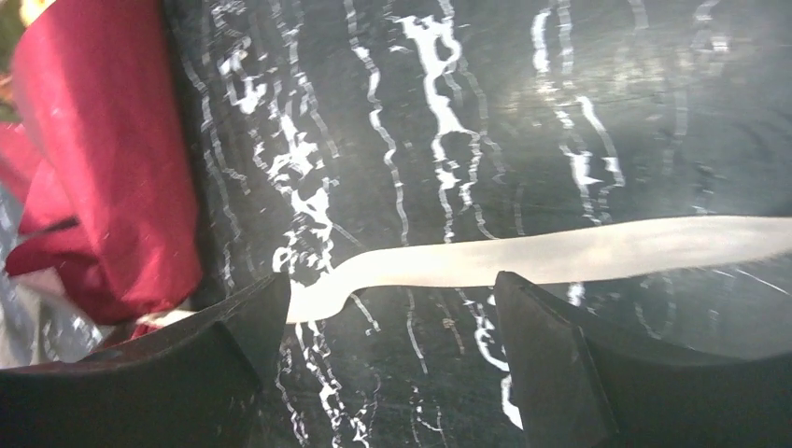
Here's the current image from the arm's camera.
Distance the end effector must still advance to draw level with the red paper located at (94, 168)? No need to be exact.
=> 10 cm
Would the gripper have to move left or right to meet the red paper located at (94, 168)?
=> left
